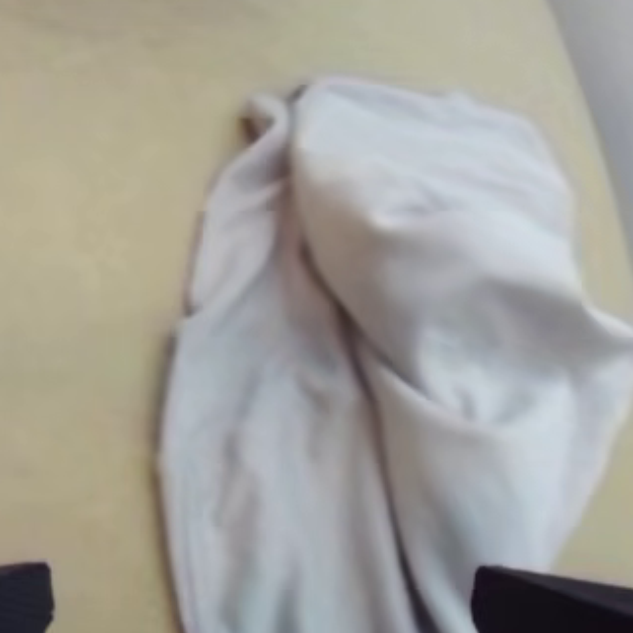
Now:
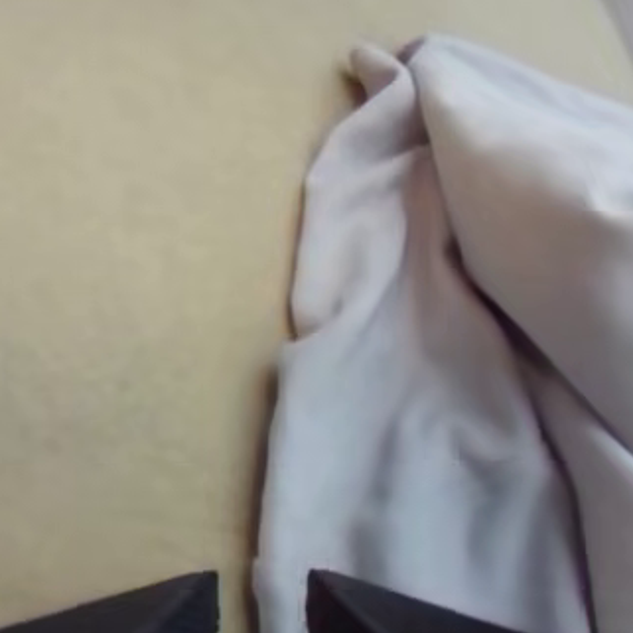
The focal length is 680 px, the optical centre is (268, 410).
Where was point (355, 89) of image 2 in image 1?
[250, 131]
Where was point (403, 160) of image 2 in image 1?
[274, 187]
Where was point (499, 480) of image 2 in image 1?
[326, 403]
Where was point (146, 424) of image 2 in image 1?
[90, 370]
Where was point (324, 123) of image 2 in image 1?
[223, 160]
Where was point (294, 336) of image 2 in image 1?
[188, 314]
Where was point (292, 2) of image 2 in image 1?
[203, 68]
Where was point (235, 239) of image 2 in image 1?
[149, 253]
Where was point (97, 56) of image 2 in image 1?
[57, 137]
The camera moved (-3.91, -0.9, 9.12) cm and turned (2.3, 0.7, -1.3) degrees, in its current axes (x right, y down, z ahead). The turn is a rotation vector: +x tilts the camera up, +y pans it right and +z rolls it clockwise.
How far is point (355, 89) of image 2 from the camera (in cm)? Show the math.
Match in image 1: (250, 131)
Lens distortion: too large to triangulate
Depth by eye ≈ 21.2 cm
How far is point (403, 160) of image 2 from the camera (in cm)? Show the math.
Match in image 1: (274, 187)
Lens distortion: too large to triangulate
Depth by eye ≈ 19.4 cm
